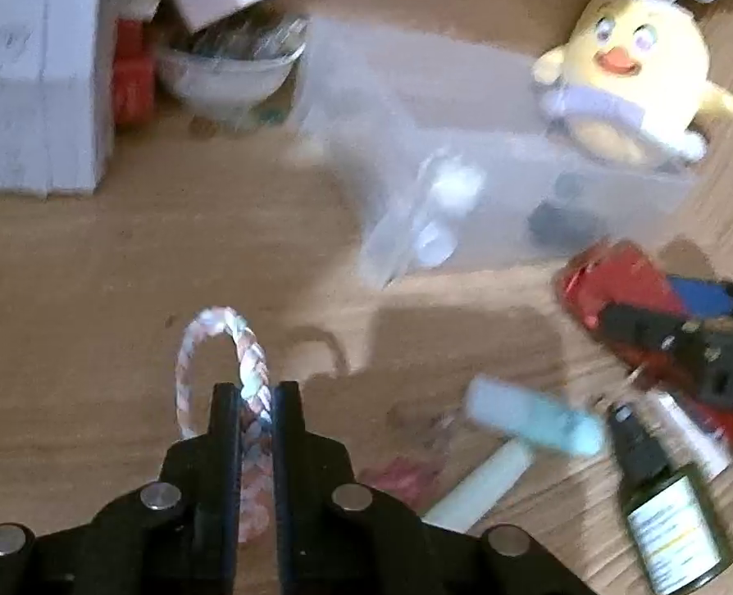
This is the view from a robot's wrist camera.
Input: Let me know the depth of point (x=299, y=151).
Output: I'd say 31.6 cm.
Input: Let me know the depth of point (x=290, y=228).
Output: I'd say 26.3 cm.
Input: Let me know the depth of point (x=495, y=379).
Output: I'd say 23.3 cm.
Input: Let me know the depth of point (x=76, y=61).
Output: I'd say 17.6 cm.
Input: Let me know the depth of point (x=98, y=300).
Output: I'd say 19.6 cm.
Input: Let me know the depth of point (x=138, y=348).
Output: I'd say 18.8 cm.
